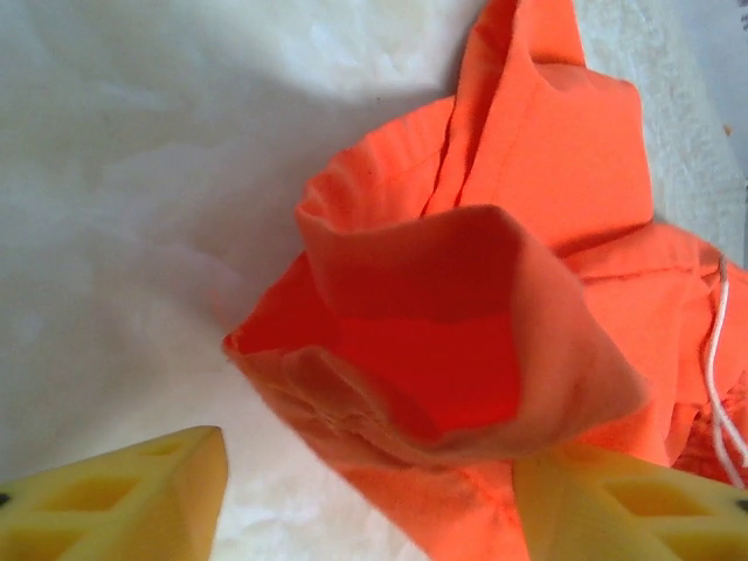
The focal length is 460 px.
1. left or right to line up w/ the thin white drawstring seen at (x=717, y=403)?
right
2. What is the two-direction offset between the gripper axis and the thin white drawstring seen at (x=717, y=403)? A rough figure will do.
right: 25cm, down: 15cm
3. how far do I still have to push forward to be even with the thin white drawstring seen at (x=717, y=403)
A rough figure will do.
around 19cm
